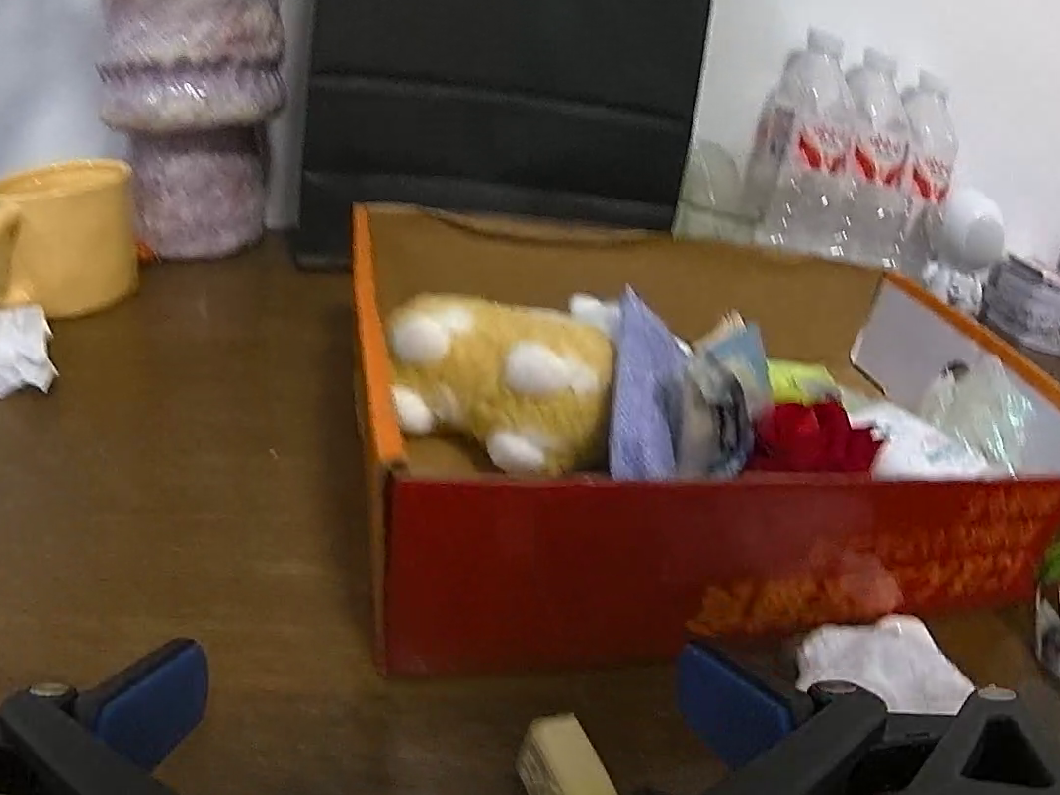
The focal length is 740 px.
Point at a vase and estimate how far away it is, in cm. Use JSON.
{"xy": [192, 79], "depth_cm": 39.8}
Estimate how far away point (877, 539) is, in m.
0.193
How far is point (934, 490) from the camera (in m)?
0.184
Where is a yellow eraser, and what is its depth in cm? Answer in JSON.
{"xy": [572, 780], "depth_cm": 15.3}
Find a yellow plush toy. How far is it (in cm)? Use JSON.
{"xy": [498, 385], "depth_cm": 26.5}
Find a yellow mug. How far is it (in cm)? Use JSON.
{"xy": [53, 252], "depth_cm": 36.2}
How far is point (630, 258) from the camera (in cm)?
37.3
